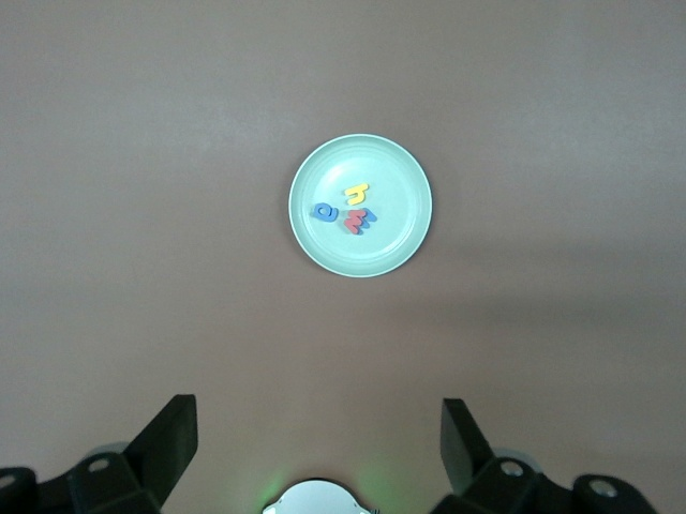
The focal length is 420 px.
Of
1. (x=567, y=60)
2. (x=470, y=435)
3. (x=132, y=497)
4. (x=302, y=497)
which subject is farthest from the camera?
(x=302, y=497)

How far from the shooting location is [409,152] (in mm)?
588

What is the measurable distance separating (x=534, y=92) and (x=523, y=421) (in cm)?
50.3

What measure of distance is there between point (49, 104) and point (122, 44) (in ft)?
0.451

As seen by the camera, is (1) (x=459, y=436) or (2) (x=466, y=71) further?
(2) (x=466, y=71)

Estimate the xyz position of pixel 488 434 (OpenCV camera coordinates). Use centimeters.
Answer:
(23.1, 28.2, 67.4)

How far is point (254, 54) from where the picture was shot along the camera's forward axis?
0.567m

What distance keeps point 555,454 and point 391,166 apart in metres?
0.541

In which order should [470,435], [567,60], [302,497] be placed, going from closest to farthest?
[470,435] < [567,60] < [302,497]

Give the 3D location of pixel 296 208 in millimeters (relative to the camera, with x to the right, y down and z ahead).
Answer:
(-71, -76, 590)

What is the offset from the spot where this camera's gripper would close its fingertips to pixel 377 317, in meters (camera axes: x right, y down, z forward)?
(0.058, 0.023, 0.474)

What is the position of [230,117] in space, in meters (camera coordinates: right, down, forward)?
(-0.163, -0.204, 0.584)

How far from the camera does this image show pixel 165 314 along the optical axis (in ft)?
2.115

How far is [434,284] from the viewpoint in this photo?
2.053 feet

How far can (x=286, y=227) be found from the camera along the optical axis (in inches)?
24.15

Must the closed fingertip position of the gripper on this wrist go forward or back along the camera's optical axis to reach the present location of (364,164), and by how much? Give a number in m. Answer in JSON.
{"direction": "forward", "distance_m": 0.424}

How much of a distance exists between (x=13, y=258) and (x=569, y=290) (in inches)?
33.42

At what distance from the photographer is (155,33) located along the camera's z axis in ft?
1.850

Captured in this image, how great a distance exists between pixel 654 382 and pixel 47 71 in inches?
40.03

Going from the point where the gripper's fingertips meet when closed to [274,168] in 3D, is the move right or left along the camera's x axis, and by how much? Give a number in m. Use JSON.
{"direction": "left", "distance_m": 0.092}

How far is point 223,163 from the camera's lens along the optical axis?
597mm

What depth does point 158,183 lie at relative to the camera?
0.605 meters

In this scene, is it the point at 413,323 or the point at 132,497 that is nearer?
the point at 132,497

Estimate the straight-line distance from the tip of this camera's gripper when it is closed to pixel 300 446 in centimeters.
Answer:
57.8

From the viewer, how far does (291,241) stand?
0.617 metres

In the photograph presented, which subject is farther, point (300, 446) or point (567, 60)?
point (300, 446)

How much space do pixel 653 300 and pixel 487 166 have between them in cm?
33.0
